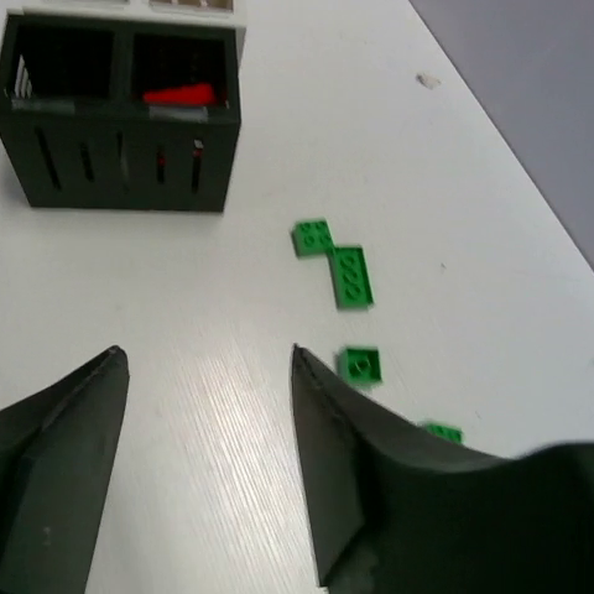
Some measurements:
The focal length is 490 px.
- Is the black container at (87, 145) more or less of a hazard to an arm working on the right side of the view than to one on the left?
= less
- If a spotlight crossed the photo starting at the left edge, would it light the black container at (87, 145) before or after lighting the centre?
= before
